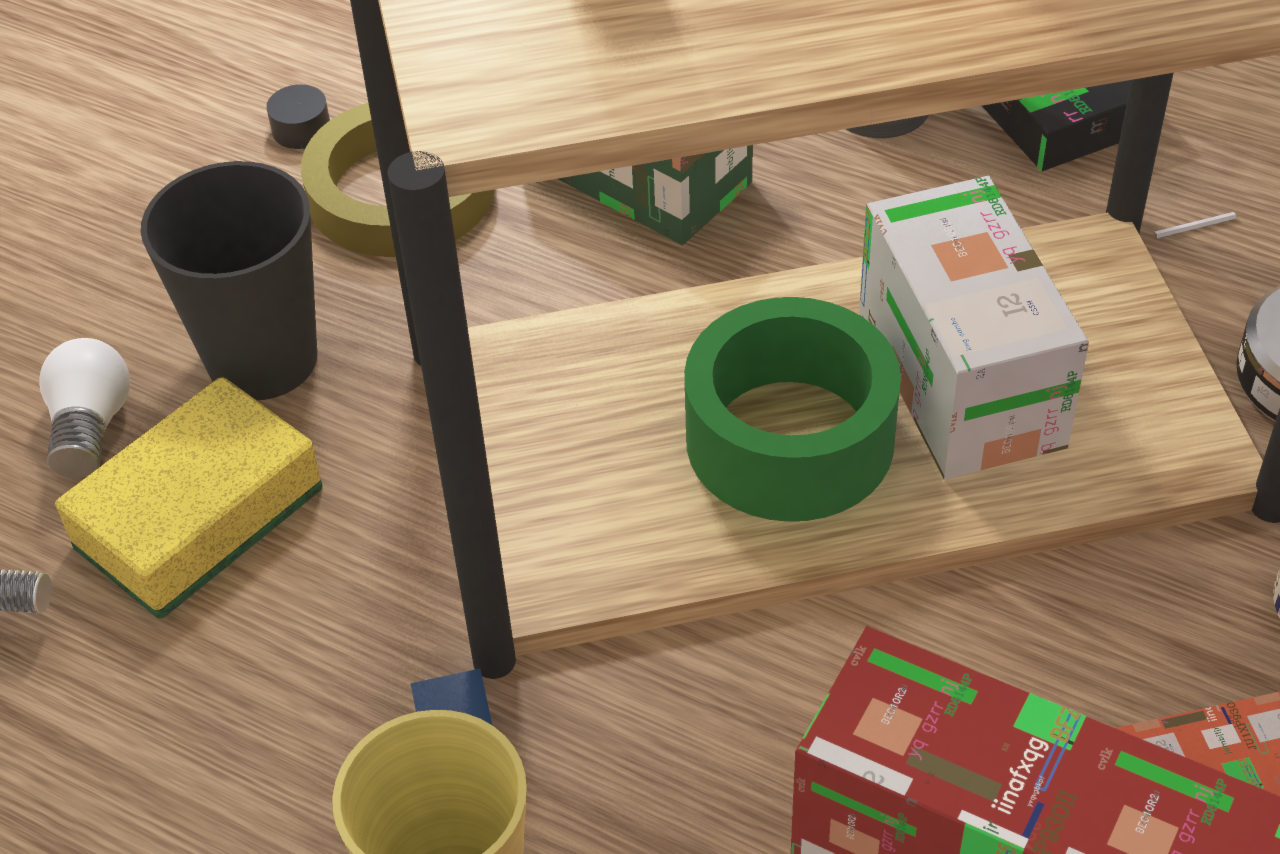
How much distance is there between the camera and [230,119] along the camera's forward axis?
118.9 centimetres

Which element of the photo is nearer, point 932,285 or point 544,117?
point 544,117

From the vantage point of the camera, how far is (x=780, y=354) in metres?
1.003

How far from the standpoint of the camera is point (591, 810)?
0.880 m

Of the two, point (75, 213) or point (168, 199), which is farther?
point (75, 213)

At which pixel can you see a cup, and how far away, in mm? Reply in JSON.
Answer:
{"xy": [250, 305], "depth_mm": 979}

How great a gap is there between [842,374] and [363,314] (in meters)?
0.265

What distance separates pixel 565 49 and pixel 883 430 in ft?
0.929

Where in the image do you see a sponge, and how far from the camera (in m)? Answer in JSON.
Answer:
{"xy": [190, 496], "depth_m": 0.956}

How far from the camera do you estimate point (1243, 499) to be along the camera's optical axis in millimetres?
966

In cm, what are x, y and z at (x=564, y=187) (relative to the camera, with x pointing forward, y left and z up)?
(114.1, 4.3, 13.6)

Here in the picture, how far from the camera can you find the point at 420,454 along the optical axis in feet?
3.332

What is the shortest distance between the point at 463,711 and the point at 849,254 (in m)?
0.364

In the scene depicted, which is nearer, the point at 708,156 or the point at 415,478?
the point at 415,478

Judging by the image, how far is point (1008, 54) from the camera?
0.731 meters

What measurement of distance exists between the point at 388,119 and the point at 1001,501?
34.1 cm

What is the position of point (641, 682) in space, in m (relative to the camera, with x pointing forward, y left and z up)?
(0.922, -0.001, -0.117)

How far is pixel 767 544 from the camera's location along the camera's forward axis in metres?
0.952

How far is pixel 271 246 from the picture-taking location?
41.00 inches
